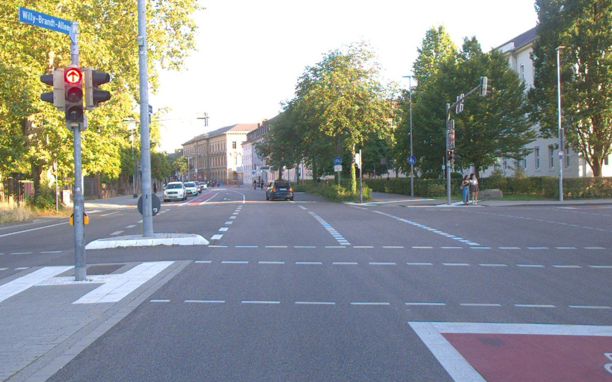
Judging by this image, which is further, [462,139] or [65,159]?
[462,139]

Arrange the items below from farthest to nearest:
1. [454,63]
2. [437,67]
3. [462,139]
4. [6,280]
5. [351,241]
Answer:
1. [437,67]
2. [454,63]
3. [462,139]
4. [351,241]
5. [6,280]

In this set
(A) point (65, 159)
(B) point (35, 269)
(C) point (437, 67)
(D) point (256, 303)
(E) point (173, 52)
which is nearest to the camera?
(D) point (256, 303)

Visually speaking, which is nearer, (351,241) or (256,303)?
(256,303)

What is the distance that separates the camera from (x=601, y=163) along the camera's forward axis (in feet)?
140

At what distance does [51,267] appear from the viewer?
11.9 m

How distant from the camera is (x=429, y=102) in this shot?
47.6 metres

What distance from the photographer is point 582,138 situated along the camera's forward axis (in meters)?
43.2

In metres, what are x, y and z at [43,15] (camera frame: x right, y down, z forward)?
(-3.85, -2.45, 9.19)

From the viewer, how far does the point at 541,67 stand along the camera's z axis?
141 feet

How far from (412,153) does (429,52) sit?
8.56 m

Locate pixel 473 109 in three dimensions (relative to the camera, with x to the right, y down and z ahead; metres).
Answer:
(11.74, -5.42, 44.62)

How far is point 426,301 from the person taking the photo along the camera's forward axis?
8207mm

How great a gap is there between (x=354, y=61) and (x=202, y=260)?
33.4 metres

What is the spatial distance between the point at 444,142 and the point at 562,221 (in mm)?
22912

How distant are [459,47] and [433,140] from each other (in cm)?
1393

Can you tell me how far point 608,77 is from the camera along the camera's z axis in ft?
128

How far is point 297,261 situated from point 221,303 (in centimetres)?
449

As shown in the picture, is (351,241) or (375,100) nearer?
(351,241)

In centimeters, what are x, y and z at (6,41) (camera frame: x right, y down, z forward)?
(-1267, -604, 2647)

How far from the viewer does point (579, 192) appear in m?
38.6

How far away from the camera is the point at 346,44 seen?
4381 cm

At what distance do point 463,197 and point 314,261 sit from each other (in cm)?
2652
